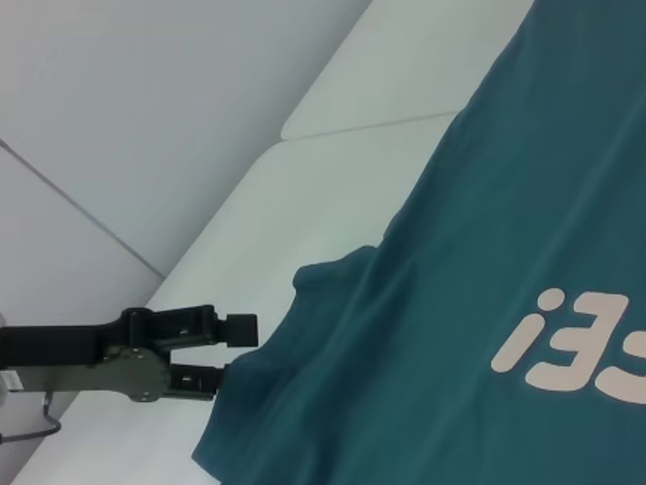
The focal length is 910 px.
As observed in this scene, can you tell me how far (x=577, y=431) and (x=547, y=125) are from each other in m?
0.230

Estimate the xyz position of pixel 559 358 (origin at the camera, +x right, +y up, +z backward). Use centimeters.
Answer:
(10.8, -5.3, -41.5)

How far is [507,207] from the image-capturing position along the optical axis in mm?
524

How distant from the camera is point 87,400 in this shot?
0.804 meters

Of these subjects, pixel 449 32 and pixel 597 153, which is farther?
pixel 449 32

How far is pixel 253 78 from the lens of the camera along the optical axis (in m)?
0.934

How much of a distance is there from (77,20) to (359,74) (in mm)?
264

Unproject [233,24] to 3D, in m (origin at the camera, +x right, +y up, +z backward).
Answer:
(-0.089, 0.217, -0.916)

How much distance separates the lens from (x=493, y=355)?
1.467ft

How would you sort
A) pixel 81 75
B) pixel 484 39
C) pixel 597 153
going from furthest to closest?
pixel 81 75 > pixel 484 39 > pixel 597 153

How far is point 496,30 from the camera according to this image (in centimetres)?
69.9

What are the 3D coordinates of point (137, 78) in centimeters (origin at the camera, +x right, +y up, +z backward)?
(-17.7, 15.7, -87.6)

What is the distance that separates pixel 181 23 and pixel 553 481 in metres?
0.647

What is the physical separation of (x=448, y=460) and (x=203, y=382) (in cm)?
21.7

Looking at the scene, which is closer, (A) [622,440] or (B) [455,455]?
(A) [622,440]

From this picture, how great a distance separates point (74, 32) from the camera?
0.844 metres

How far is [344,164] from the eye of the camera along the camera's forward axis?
2.418ft

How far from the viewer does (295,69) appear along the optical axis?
0.955 meters

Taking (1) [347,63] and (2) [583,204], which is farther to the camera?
(1) [347,63]

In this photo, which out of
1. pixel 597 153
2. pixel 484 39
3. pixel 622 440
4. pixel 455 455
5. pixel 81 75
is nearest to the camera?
pixel 622 440

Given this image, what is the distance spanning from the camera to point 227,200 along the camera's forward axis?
2.892 ft

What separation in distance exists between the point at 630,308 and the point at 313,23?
627mm

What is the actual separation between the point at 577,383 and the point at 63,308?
59.1 centimetres
